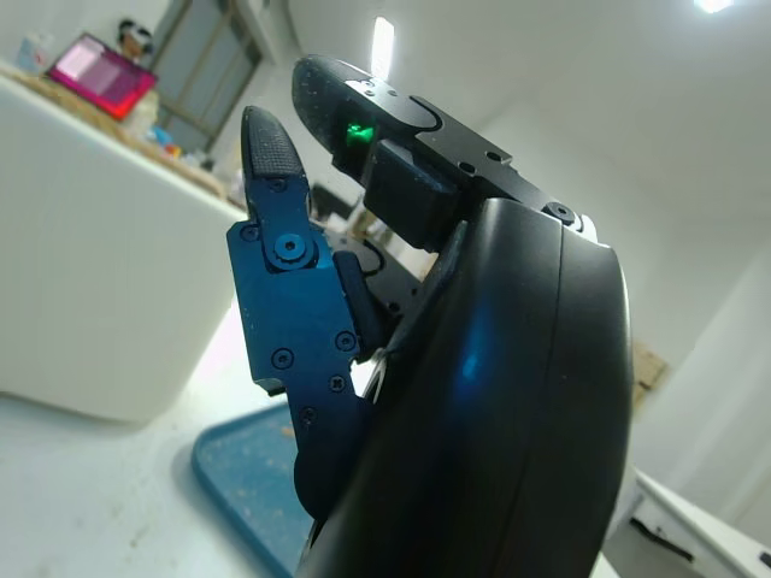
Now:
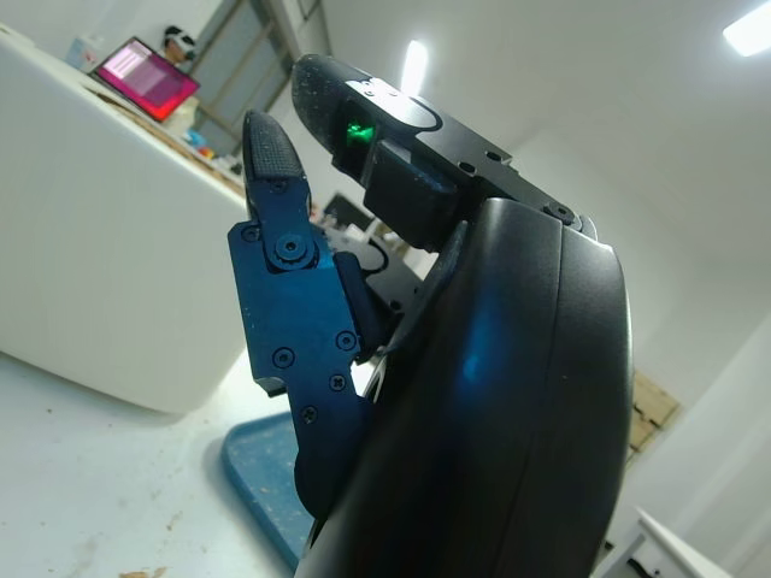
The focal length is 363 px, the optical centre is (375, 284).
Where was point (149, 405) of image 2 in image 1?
[109, 415]
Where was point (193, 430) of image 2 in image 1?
[160, 437]
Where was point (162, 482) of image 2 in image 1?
[124, 495]
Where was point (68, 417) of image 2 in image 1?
[15, 435]
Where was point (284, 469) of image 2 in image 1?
[263, 469]
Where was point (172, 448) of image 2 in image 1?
[136, 458]
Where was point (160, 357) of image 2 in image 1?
[114, 363]
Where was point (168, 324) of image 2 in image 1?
[118, 327]
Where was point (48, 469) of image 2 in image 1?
out of view
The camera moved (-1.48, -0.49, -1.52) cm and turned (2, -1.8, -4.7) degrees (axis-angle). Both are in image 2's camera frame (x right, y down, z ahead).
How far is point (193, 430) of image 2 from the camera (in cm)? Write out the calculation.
Same point in image 1: (160, 437)
Lens distortion: small
Corrected for the turn = (160, 437) rotated by (-2, 1.8, 4.7) degrees = (160, 431)
Disparity in x = 160 - 193 = -33 px
Pixels from centre = 160 - 375 = -215 px
Depth = (focal length * move right - pixels from centre * move ahead) / disparity = (363 * (-1.48) - (-215) * (-1.52)) / (-33) = (-537.24 - 326.8) / (-33) = -864.04 / (-33) = 26.2 cm
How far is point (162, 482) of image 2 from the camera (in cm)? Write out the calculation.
Same point in image 1: (124, 495)
Lens distortion: small
Corrected for the turn = (124, 495) rotated by (-2, 1.8, 4.7) degrees = (119, 486)
Disparity in x = 119 - 162 = -43 px
Pixels from centre = 119 - 375 = -256 px
Depth = (focal length * move right - pixels from centre * move ahead) / disparity = (363 * (-1.48) - (-256) * (-1.52)) / (-43) = (-537.24 - 389.12) / (-43) = -926.36 / (-43) = 21.5 cm
